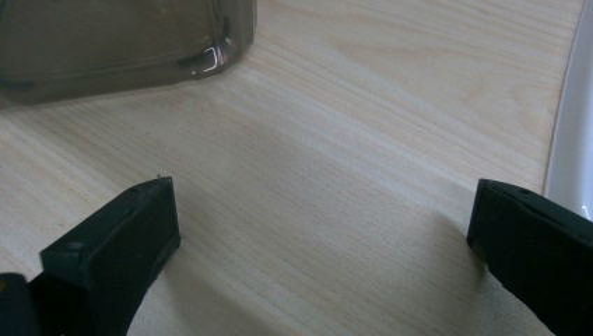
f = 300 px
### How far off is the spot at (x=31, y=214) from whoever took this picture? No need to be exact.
10 cm

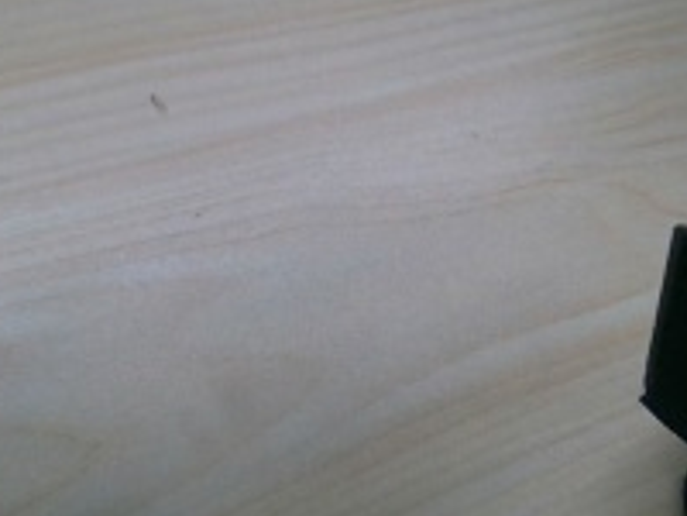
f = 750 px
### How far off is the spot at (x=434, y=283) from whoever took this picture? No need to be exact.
15 cm

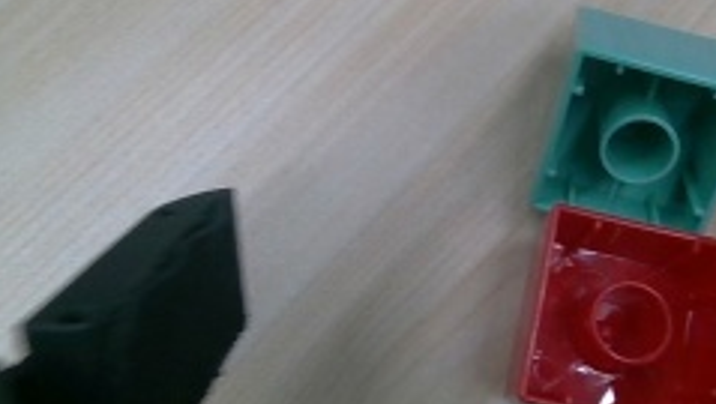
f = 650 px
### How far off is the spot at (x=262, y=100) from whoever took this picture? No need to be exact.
14 cm

